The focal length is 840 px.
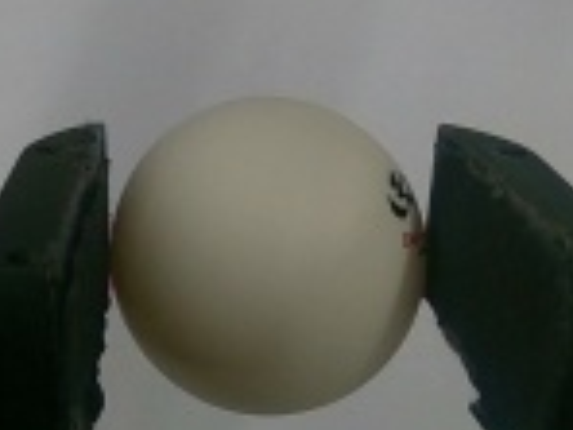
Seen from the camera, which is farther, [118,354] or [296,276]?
[118,354]

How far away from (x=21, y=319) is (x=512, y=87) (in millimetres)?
258

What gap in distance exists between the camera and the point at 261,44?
0.32 meters

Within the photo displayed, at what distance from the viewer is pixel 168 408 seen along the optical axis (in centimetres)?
30.2

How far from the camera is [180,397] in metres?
0.30

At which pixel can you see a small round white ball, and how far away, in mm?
(269, 253), 83 mm

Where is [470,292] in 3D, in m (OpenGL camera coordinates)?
(0.019, -0.008, -0.091)

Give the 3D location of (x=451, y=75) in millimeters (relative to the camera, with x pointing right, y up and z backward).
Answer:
(58, 50, -306)

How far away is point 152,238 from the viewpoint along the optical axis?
88 millimetres

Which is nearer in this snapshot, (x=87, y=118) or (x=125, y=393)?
(x=125, y=393)

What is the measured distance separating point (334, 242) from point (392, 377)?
0.706ft

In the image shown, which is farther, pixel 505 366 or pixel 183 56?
pixel 183 56

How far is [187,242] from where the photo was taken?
85 mm

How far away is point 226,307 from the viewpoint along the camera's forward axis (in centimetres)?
8.4

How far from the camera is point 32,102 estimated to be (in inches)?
13.17

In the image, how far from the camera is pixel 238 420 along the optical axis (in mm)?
297

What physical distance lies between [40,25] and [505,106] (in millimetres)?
189

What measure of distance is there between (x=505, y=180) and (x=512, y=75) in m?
0.23
